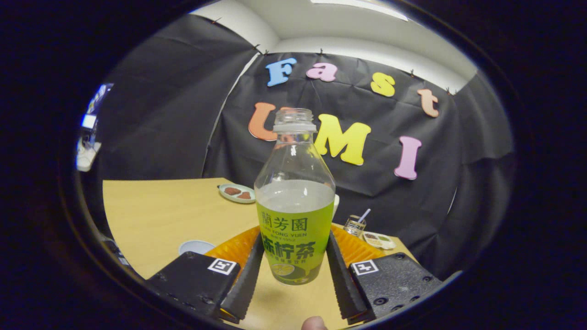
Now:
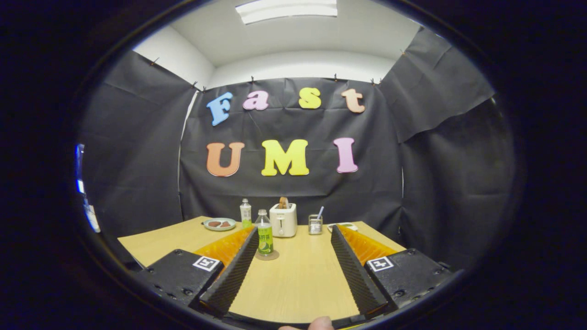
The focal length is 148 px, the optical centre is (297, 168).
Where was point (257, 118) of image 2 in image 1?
[320, 89]
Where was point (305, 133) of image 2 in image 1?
[370, 119]
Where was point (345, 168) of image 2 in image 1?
[403, 172]
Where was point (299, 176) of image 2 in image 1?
[350, 165]
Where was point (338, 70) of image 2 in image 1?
[414, 68]
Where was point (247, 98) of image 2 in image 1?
[313, 67]
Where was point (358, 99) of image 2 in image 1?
[433, 102]
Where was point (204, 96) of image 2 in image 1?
[265, 59]
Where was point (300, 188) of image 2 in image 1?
[346, 179]
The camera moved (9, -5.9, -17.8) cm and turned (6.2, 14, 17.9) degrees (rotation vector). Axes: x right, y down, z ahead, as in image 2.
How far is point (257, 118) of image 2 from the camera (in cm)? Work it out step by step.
Match in image 1: (320, 89)
Lens distortion: too large to triangulate
Estimated depth ~ 108.8 cm
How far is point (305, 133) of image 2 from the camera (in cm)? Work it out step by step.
Match in image 1: (370, 119)
Lens distortion: too large to triangulate
Estimated depth ~ 107.1 cm
